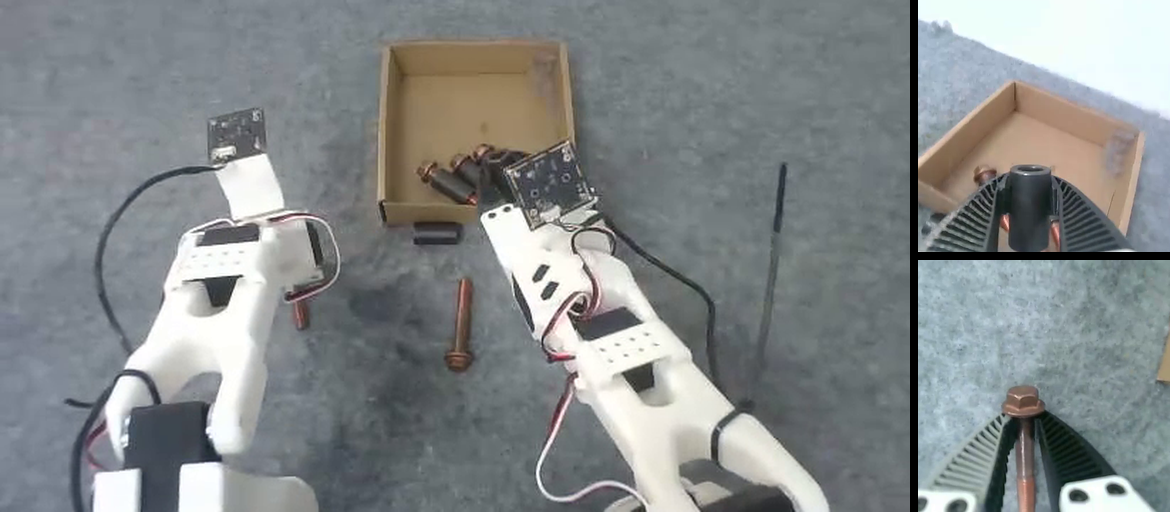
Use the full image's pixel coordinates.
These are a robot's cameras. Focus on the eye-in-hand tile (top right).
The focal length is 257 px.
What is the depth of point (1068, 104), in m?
0.269
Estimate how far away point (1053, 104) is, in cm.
27.7
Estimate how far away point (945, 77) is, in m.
0.334
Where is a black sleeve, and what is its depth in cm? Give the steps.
Position in the image: (1028, 210)
Edge pixels: (1004, 208), (1051, 209)
Span in the image = sqrt((1051 - 1004)**2 + (209 - 208)**2) = 47 px
True span ~ 2.0 cm
Distance from the camera = focal length * true span / span in the image = 257 * 2.0 / 47 = 10.9 cm
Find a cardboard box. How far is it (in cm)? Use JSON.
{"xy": [1075, 119], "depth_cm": 27.6}
